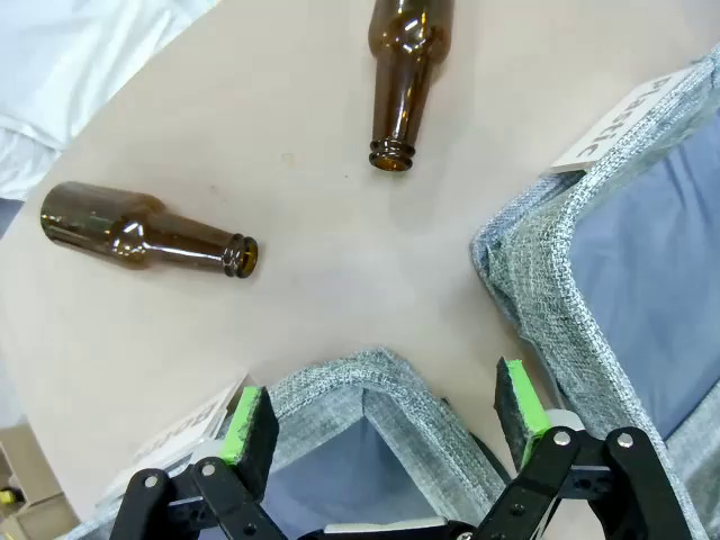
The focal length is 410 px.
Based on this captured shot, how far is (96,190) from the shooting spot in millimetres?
240

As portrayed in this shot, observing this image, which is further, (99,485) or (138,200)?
(99,485)

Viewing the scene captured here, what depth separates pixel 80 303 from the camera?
0.281 metres

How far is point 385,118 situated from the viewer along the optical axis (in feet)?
0.728

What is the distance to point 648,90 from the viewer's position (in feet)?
0.638

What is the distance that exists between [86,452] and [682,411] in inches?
18.37

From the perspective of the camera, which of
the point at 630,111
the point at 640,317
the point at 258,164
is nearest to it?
the point at 630,111

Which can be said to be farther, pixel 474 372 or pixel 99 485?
pixel 99 485

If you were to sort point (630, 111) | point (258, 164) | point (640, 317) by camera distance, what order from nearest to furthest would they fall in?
point (630, 111)
point (640, 317)
point (258, 164)

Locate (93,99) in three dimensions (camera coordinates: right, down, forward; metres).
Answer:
(-0.249, -0.165, 0.297)

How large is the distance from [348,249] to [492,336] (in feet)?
0.339

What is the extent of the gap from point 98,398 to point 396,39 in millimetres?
341

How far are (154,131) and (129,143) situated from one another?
26 mm

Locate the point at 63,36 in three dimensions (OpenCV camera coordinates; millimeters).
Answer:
(-261, -211, 242)

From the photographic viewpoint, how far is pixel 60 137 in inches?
11.84

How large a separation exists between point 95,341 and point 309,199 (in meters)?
0.208

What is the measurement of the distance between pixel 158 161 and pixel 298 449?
9.16 inches

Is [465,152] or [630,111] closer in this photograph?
[630,111]

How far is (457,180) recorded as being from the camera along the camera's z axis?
0.245 meters

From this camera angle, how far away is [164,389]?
10.41 inches

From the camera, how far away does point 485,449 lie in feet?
0.760

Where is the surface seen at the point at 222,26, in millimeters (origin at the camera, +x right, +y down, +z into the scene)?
(-114, -207, 279)

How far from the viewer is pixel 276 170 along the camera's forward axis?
0.860ft
